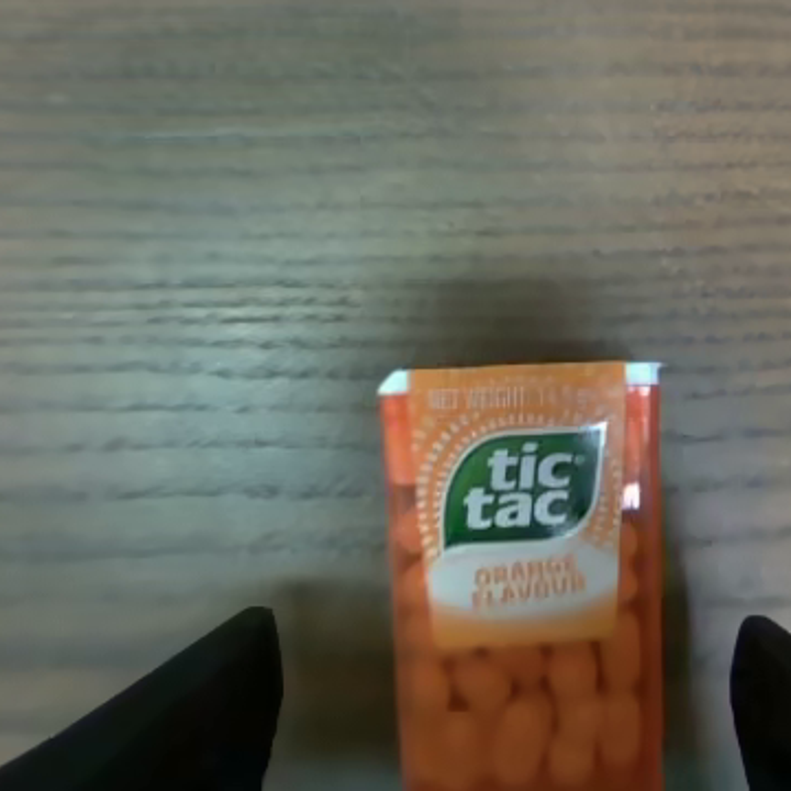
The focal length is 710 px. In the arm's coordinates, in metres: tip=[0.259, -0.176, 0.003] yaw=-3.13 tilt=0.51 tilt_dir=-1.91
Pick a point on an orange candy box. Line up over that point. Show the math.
Orange candy box: pixel (519, 583)
Spot straight below the gripper: (494, 661)
Error right in the picture ≈ 0.000 m
Error up in the picture ≈ 0.016 m
Picture right, in the arm's axes = (cos(yaw), sin(yaw)) = (cos(-3.13), sin(-3.13)) = (-1.000, -0.012)
Picture up, in the arm's axes = (-sin(yaw), cos(yaw)) = (0.012, -1.000)
Move = error right × picture right + error up × picture up = 0.000 × (-1.000, -0.012) + 0.016 × (0.012, -1.000) = (0.000, -0.016) m
Target = tip + move = (0.259, -0.176) + (0.000, -0.016) = (0.259, -0.192) m
Length of the move = √(0.000² + (-0.016)²) = 0.016 m
Lined up before the move (within 0.02 m)? 0.016 < 0.02, so yes
